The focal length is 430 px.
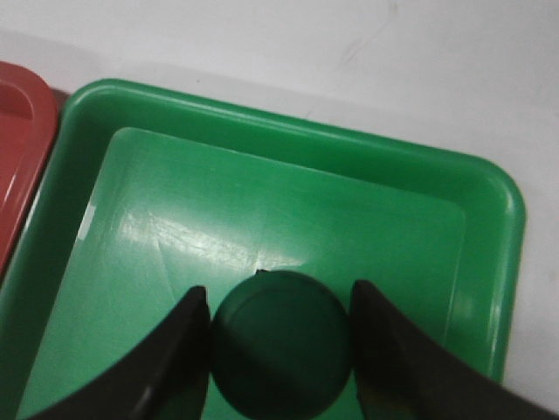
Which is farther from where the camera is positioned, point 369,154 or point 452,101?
point 452,101

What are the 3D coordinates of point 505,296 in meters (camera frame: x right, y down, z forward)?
(0.099, 0.042, 0.191)

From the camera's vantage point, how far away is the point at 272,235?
0.233 meters

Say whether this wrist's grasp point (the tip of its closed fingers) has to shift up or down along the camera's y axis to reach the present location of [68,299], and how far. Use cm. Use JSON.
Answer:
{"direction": "down", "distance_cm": 2.1}

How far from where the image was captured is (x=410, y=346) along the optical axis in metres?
0.082

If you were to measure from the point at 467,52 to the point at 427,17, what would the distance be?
0.102 ft

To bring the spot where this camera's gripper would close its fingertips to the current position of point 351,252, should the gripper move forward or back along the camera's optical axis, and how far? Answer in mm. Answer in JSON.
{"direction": "forward", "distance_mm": 112}

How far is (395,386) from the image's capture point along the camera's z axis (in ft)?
0.255

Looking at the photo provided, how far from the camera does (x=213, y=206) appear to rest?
0.780 feet

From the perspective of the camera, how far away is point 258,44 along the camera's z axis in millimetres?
254

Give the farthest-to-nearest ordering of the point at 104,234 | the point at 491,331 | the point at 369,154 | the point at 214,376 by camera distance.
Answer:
the point at 104,234 → the point at 369,154 → the point at 491,331 → the point at 214,376

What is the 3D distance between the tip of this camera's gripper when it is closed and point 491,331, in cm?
11.9

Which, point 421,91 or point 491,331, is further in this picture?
point 421,91

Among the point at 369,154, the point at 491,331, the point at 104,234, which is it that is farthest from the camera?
the point at 104,234

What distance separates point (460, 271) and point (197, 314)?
165mm

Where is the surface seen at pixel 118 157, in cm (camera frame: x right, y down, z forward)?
(-9.4, -2.5, 24.6)

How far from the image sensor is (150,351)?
82 millimetres

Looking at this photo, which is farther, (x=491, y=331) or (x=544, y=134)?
(x=544, y=134)

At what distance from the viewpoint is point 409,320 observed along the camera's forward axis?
0.093 meters

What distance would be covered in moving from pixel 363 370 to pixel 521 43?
8.90 inches

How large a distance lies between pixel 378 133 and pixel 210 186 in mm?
98

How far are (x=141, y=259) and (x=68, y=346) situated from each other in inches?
2.25

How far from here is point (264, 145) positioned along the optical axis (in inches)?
9.09

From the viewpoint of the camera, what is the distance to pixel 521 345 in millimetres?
214

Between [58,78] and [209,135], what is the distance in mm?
102

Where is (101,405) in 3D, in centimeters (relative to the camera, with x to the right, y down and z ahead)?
(-2.7, 3.1, 6.5)

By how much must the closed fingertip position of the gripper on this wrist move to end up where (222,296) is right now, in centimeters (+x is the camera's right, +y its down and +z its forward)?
(-3.3, 1.9, 11.0)
